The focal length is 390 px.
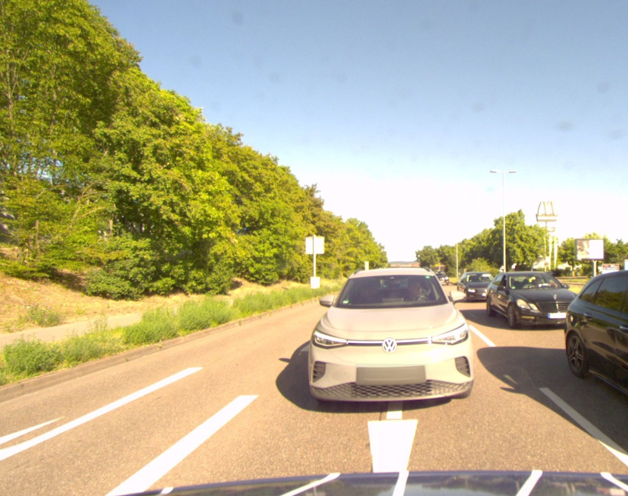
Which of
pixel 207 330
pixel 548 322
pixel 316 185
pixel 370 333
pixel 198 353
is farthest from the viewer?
pixel 316 185

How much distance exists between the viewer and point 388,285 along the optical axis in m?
5.66

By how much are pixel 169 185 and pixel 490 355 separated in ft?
43.5

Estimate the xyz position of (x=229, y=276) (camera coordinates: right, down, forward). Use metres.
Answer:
(-4.30, 1.63, 23.54)

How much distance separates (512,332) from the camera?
8.99m

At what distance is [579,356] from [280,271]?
2988 centimetres

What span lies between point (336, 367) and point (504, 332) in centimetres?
721

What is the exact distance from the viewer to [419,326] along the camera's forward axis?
14.2 feet

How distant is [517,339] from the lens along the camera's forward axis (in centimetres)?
828

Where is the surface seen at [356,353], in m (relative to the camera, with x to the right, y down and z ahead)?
(0.45, 1.07, 3.93)

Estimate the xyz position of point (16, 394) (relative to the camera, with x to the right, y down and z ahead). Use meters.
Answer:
(-4.01, 2.09, 6.52)

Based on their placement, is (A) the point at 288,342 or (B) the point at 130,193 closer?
(A) the point at 288,342

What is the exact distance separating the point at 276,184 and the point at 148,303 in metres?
17.9

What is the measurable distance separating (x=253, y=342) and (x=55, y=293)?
27.9 ft

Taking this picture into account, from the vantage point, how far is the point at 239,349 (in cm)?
973

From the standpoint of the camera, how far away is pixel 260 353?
29.5 feet

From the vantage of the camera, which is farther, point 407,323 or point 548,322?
point 548,322

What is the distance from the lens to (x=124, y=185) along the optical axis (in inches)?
640

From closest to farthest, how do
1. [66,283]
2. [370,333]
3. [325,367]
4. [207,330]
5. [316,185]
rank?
[325,367] → [370,333] → [207,330] → [66,283] → [316,185]

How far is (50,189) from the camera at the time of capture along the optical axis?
19.5 m

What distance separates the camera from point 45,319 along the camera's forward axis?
42.0ft

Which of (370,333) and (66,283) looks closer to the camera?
(370,333)

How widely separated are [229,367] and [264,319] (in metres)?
7.75
